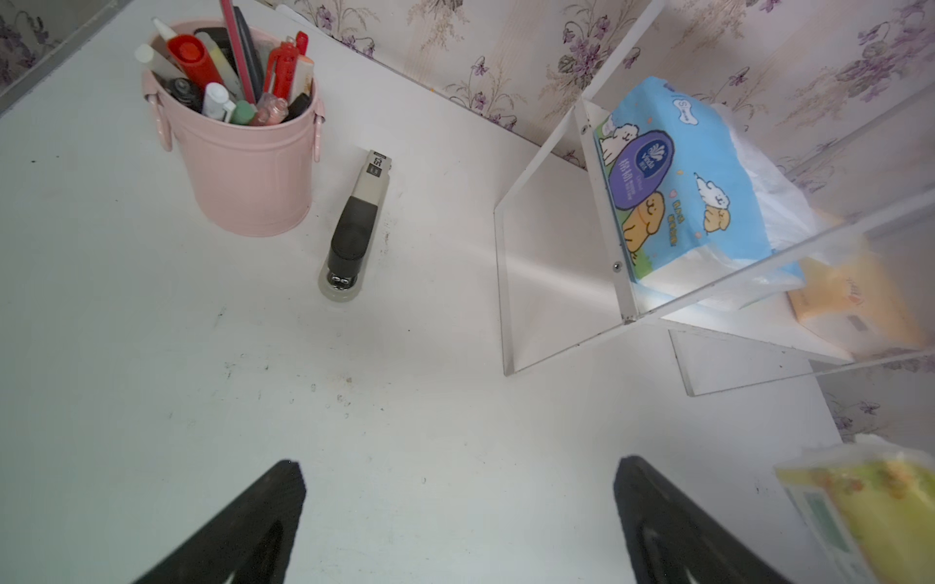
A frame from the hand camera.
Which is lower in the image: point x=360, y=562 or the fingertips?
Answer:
point x=360, y=562
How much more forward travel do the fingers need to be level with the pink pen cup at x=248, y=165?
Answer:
17.2 cm
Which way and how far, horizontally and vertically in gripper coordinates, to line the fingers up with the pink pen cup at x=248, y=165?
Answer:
left by 14.5 cm, up by 5.7 cm
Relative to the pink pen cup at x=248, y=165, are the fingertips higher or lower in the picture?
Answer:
lower
